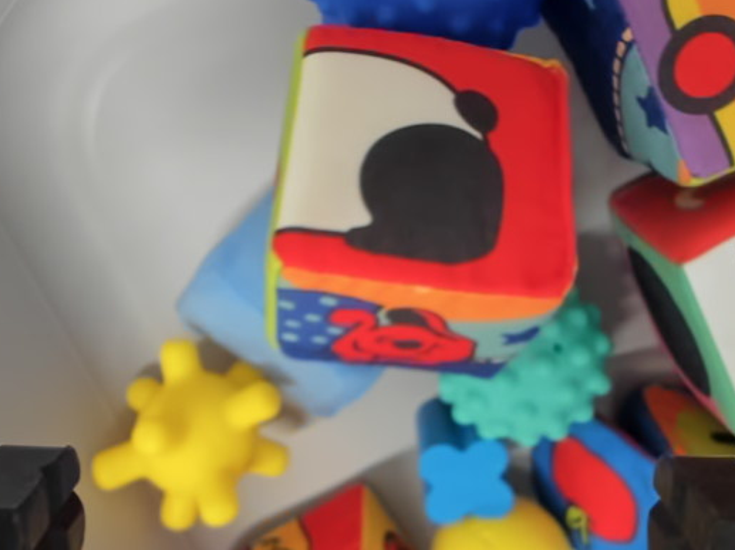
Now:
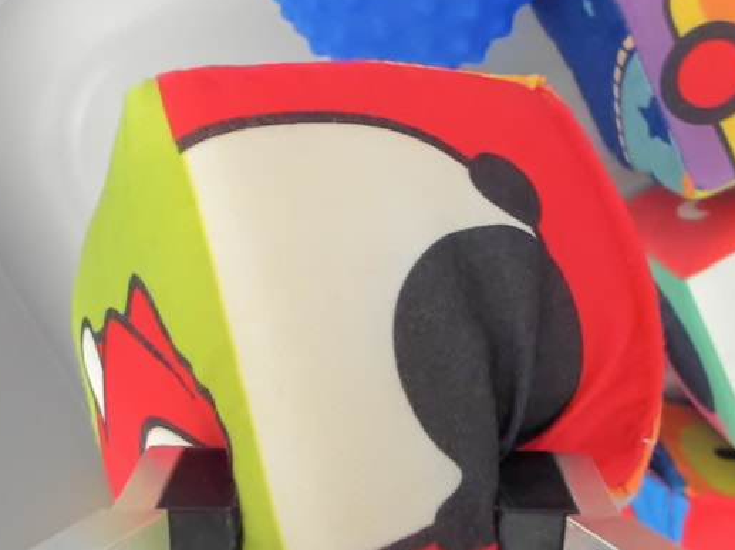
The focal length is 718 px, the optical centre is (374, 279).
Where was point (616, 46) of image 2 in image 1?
[615, 38]
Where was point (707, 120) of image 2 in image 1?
[702, 109]
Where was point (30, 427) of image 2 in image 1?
[46, 409]
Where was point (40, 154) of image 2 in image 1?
[55, 145]
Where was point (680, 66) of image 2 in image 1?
[676, 57]
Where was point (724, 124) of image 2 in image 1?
[718, 114]
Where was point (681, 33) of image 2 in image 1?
[678, 26]
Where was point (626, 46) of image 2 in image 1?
[625, 38]
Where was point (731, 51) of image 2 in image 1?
[725, 44]
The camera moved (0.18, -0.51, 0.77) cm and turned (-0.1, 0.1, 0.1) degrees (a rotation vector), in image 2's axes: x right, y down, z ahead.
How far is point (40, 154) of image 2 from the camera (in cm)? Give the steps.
In image 1: (55, 145)
Lens distortion: small
Without the rotation = (55, 145) rotated by (0.1, -0.1, -0.1) degrees = (53, 144)
Shift in x = 53 - 40 = 13 px
Pixels from centre = 53 - 374 = -321 px
Depth = (focal length · move right - pixels from centre · move ahead) / shift = (718 · 0.18 - (-321) · 0.77) / 13 = (129.24 - (-247.17)) / 13 = 376.41 / 13 = 29.0 cm
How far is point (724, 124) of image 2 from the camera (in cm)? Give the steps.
In image 1: (718, 114)
Lens distortion: small
Without the rotation = (718, 114) rotated by (0.1, -0.1, -0.1) degrees = (716, 112)
Shift in y = 112 - 124 = -12 px
Pixels from centre = 112 - 279 = -167 px
Depth = (focal length · move down - pixels from centre · move ahead) / shift = (718 · (-0.51) - (-167) · 0.77) / (-12) = (-366.18 - (-128.59)) / (-12) = -237.59 / (-12) = 19.8 cm
